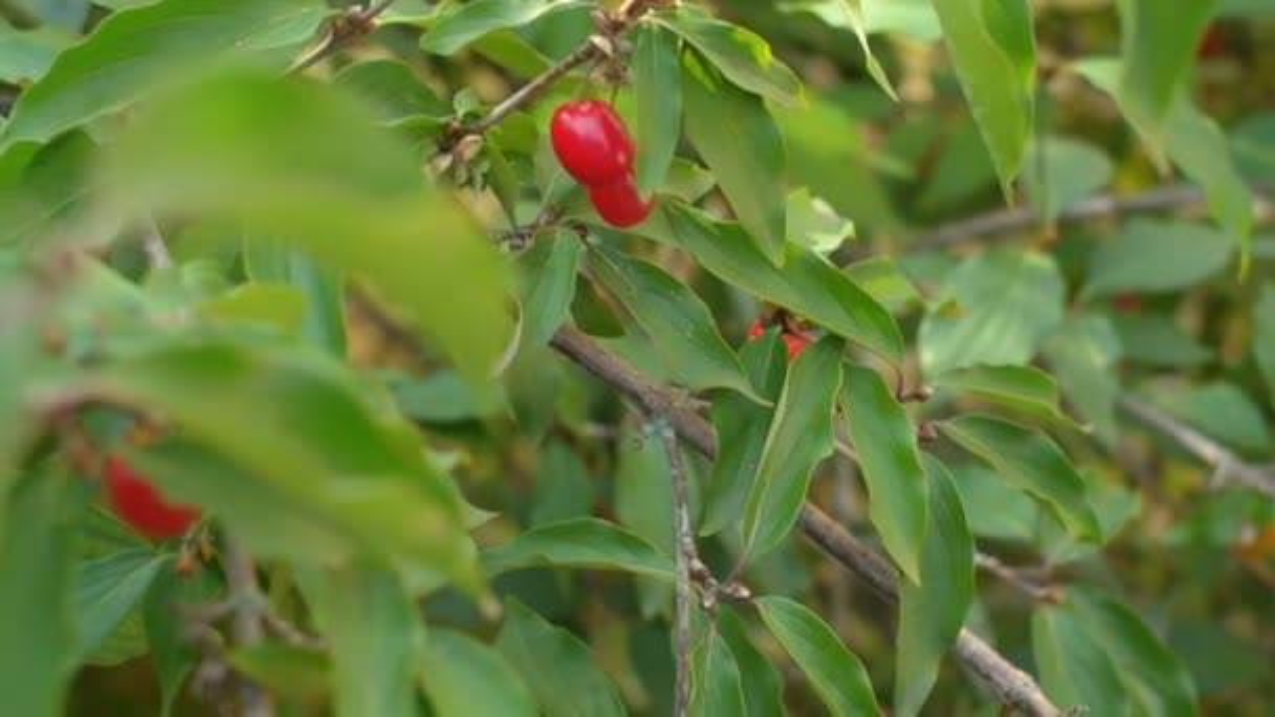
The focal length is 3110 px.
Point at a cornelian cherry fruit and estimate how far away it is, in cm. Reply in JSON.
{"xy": [145, 504], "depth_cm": 50.4}
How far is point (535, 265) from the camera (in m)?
0.574
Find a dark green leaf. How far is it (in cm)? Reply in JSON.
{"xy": [785, 281], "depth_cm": 57.4}
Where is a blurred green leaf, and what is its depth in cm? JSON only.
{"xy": [319, 198], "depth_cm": 38.6}
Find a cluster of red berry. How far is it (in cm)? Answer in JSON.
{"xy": [600, 160], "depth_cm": 56.6}
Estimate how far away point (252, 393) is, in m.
0.409
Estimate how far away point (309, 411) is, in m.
0.413
